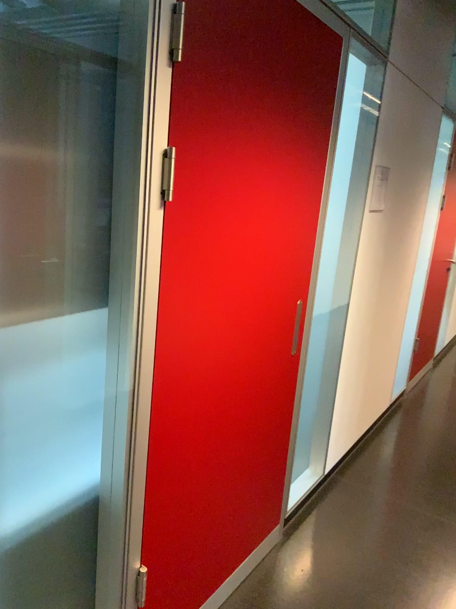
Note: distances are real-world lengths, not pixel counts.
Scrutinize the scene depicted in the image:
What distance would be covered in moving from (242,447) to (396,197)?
176cm

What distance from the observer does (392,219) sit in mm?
2867

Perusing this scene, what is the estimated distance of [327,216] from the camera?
229cm

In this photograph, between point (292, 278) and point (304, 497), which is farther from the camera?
point (304, 497)

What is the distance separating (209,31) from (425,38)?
2.05m

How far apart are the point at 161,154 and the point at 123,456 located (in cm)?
75

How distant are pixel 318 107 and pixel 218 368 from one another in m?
0.99

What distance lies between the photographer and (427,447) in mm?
3314

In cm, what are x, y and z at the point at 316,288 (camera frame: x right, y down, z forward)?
(39, -4, 223)

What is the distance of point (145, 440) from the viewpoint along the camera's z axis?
1.32 meters

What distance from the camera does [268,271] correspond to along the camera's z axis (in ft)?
5.66

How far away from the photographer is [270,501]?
7.11 ft

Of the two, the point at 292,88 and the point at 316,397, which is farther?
the point at 316,397

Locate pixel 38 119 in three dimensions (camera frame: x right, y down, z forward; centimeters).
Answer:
(-37, -35, 99)

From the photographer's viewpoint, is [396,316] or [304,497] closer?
[304,497]

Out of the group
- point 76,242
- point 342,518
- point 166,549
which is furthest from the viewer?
point 342,518

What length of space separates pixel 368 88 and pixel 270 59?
40.8 inches

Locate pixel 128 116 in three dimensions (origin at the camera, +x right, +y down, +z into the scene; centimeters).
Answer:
(-22, -40, 112)

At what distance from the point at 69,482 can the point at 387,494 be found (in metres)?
2.03

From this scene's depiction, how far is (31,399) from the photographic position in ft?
3.64

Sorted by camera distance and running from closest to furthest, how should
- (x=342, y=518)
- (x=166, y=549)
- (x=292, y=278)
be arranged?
(x=166, y=549) < (x=292, y=278) < (x=342, y=518)

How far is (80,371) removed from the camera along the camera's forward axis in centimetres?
122

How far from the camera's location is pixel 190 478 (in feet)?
5.14
